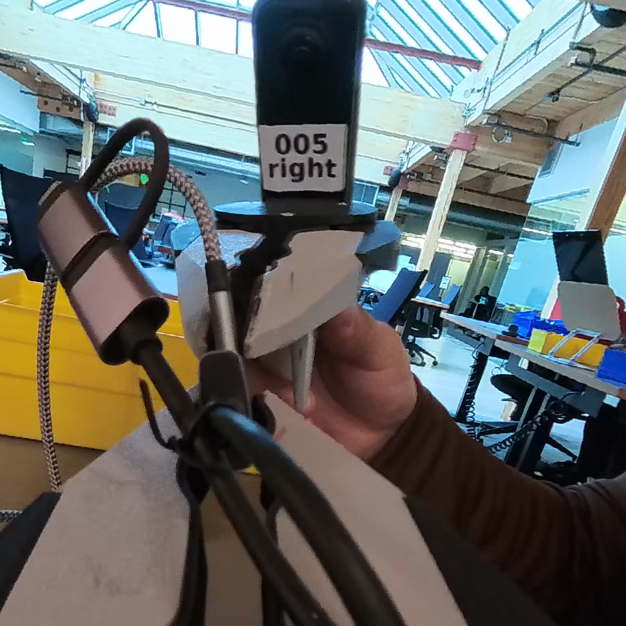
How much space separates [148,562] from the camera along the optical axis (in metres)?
0.07

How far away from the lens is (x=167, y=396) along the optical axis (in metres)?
0.10

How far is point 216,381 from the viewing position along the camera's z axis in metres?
0.10

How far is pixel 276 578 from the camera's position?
0.07 m

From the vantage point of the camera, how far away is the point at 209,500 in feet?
1.17

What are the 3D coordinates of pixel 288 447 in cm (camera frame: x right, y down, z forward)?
(-0.5, 2.7, 10.4)

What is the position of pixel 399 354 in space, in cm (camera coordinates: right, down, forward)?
(3.8, 2.3, 26.8)

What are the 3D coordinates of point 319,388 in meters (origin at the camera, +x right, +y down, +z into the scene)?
(0.001, 0.040, 0.269)

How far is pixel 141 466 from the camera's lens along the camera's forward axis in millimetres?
94

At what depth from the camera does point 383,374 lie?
26.3 centimetres

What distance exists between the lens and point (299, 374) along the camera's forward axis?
18.8 centimetres

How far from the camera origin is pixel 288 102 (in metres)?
0.26
